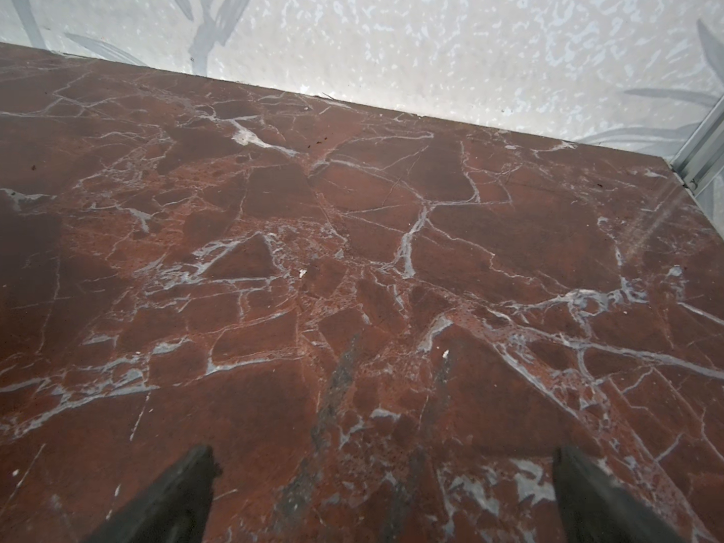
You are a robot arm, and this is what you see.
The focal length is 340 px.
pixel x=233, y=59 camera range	16in.
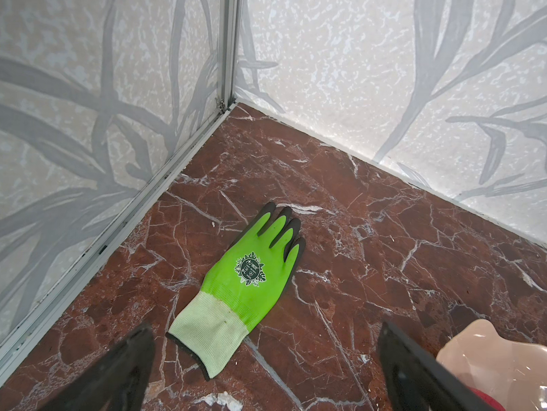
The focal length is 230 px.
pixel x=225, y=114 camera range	20in.
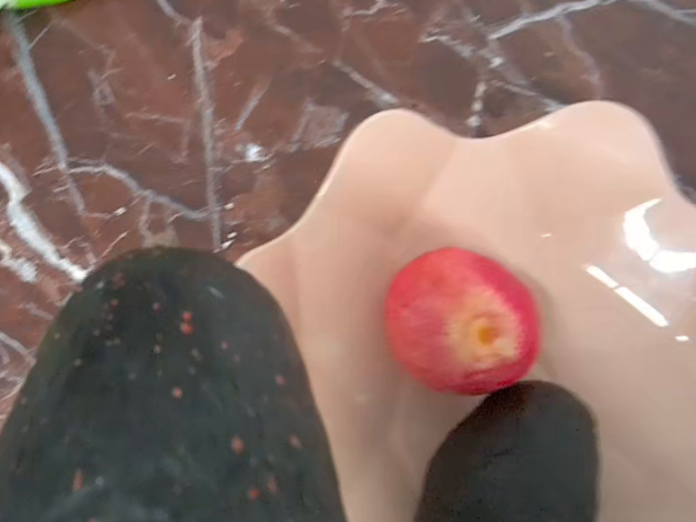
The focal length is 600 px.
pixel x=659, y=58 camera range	16in.
